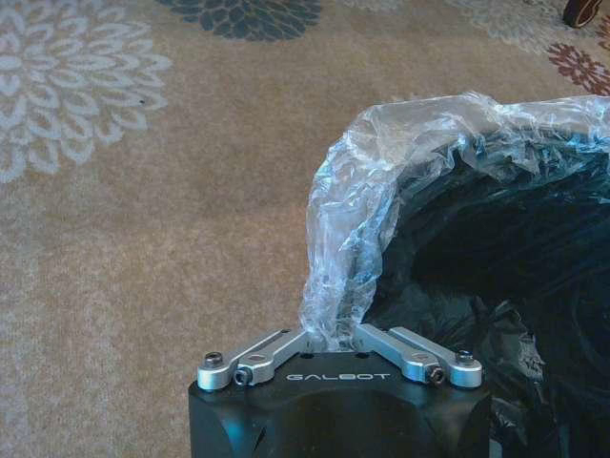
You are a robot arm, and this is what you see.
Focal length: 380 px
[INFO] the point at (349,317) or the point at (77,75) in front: the point at (349,317)
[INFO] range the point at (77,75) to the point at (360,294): 623 millimeters
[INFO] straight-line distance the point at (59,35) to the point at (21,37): 52 millimeters
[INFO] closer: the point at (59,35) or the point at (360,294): the point at (360,294)
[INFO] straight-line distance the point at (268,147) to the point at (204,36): 282 millimeters
